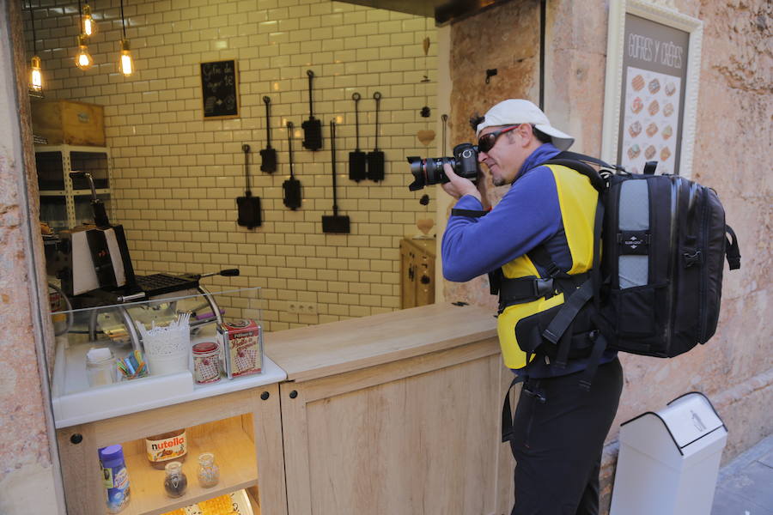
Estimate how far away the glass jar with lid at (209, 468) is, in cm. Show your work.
Endpoints: (208, 452), (208, 488)
Real size ≈ 11.7 cm
Size in pixels = 488 − 452 = 36 px
Focal length ≈ 530 px
Distance = focal length × real size ÷ size in pixels = 530 × 11.7 ÷ 36 = 172.2 cm
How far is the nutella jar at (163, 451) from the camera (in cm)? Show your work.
Endpoints: (146, 455), (188, 444)
Real size ≈ 14.4 cm
Size in pixels = √((188 − 146)² + (455 − 444)²) = 43 px
Distance = focal length × real size ÷ size in pixels = 530 × 14.4 ÷ 43 = 177.5 cm
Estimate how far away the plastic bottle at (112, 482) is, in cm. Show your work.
Endpoints: (110, 445), (121, 510)
Real size ≈ 19.8 cm
Size in pixels = √((121 − 110)² + (510 − 445)²) = 66 px
Distance = focal length × real size ÷ size in pixels = 530 × 19.8 ÷ 66 = 159.0 cm
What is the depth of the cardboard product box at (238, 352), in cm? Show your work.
Endpoints: (240, 319), (240, 377)
Real size ≈ 18.0 cm
Size in pixels = 377 − 319 = 58 px
Distance = focal length × real size ÷ size in pixels = 530 × 18.0 ÷ 58 = 164.5 cm
